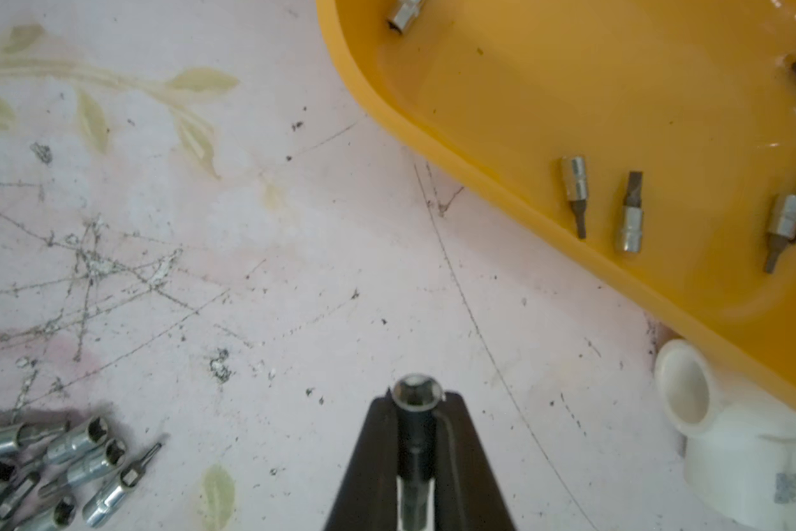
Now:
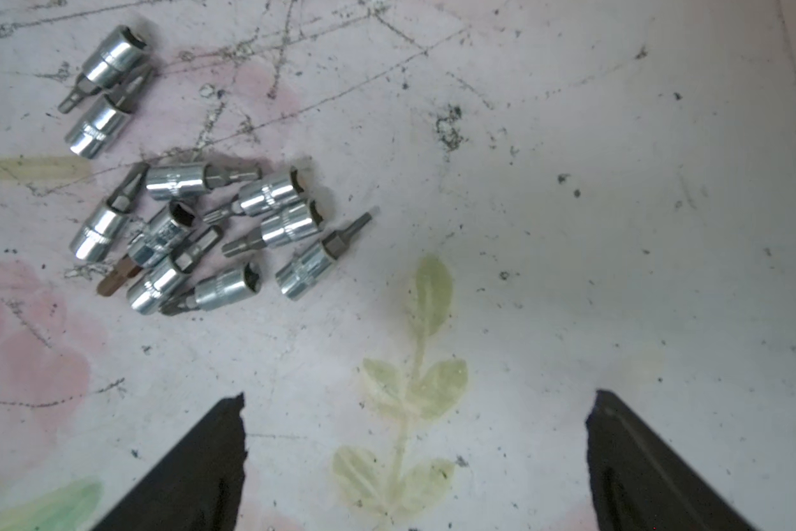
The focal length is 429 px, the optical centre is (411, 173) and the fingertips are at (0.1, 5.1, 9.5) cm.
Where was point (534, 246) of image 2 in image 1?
[294, 445]
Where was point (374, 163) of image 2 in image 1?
[163, 400]
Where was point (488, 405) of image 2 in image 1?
out of view
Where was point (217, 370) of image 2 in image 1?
out of view
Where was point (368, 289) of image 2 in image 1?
[167, 500]
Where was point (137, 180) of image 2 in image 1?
out of view
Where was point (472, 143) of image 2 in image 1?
[238, 375]
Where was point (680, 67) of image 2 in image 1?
[383, 301]
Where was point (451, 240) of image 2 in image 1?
[229, 451]
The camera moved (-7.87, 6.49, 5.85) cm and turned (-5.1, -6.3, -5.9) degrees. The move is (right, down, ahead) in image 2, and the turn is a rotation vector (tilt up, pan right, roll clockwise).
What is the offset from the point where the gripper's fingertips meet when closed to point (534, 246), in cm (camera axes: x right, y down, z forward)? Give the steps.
Match in image 1: (294, 445)
Lens distortion: small
Without the rotation = (294, 445) rotated by (5.1, 6.3, 5.9) degrees = (324, 378)
Parallax in x = 324 - 534 = -210 px
Pixels from centre = 324 - 411 = -87 px
Depth = (focal length * move right - pixels from centre * move ahead) / parallax = (429 * (-7.87) - (-87) * 5.85) / (-210) = (-3376.23 - (-508.95)) / (-210) = -2867.28 / (-210) = 13.7 cm
Right of the camera = (x - centre x) * depth / focal length = (534 - 411) * 13.7 / 429 = 3.9 cm
Down from the camera = (y - centre y) * depth / focal length = (246 - 173) * 13.7 / 429 = 2.3 cm
From the fingertips = (right, down, depth) - fingertips = (3.9, 2.3, 13.7) - (0.1, 5.1, 9.5) = (3.8, -2.8, 4.2) cm
Between the fingers? no
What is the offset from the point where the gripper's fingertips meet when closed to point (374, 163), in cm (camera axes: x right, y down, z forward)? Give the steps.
Match in image 1: (163, 400)
Lens distortion: small
Without the rotation = (163, 400) rotated by (5.1, 6.3, 5.9) degrees = (212, 321)
Parallax in x = 212 - 374 = -162 px
Pixels from centre = 212 - 411 = -199 px
Depth = (focal length * move right - pixels from centre * move ahead) / parallax = (429 * (-7.87) - (-199) * 5.85) / (-162) = (-3376.23 - (-1164.15)) / (-162) = -2212.08 / (-162) = 13.7 cm
Right of the camera = (x - centre x) * depth / focal length = (374 - 411) * 13.7 / 429 = -1.2 cm
Down from the camera = (y - centre y) * depth / focal length = (163 - 173) * 13.7 / 429 = -0.3 cm
From the fingertips = (right, down, depth) - fingertips = (-1.2, -0.3, 13.7) - (0.1, 5.1, 9.5) = (-1.3, -5.4, 4.2) cm
Between the fingers? no
